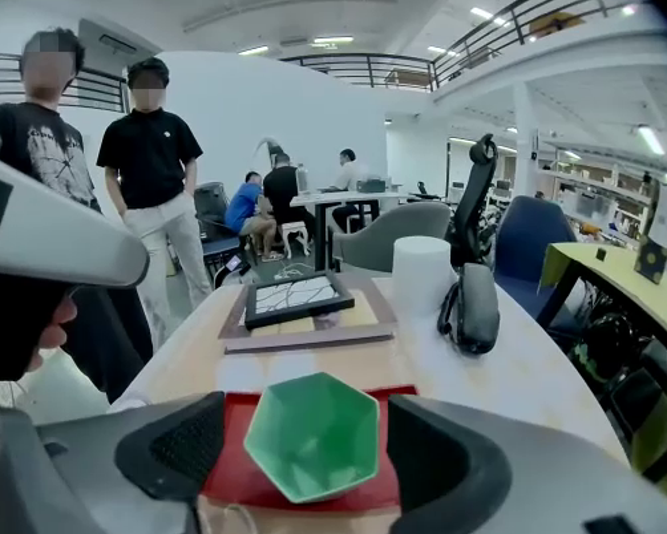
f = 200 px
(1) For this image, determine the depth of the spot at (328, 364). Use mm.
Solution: ~221 mm
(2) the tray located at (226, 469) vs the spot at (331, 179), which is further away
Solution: the spot at (331, 179)
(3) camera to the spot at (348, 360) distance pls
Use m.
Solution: ~0.225 m
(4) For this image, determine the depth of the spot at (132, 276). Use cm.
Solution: ~5.9 cm
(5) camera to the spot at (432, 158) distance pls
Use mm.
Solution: ~4519 mm
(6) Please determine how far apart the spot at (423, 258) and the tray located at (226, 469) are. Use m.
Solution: ~0.323 m
